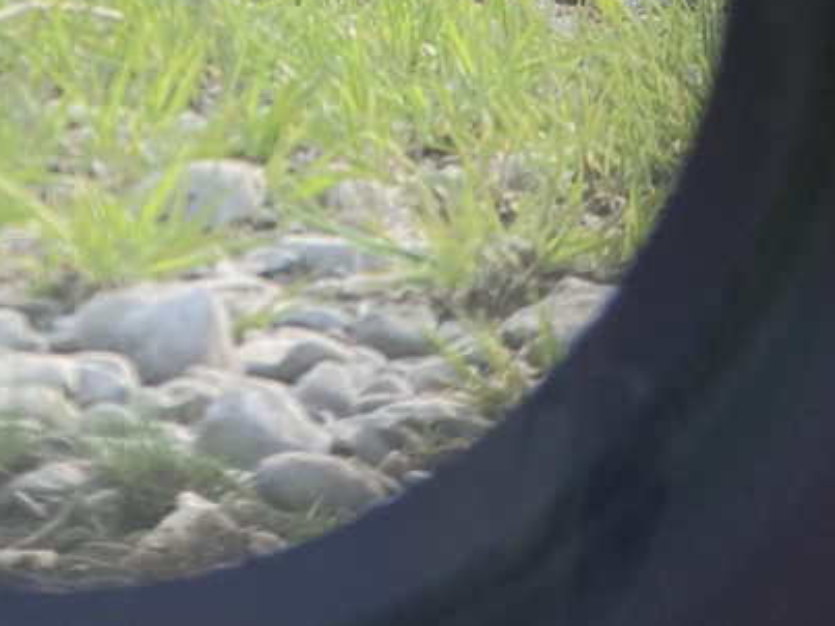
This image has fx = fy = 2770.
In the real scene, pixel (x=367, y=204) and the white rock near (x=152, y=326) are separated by twenty centimetres, point to point.
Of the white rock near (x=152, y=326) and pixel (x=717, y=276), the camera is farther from the white rock near (x=152, y=326).
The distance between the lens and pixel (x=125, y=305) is two hundred eight centimetres.
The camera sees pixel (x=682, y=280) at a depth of one hundred seventy-nine centimetres.
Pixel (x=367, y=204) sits two hundred thirteen centimetres from the camera.
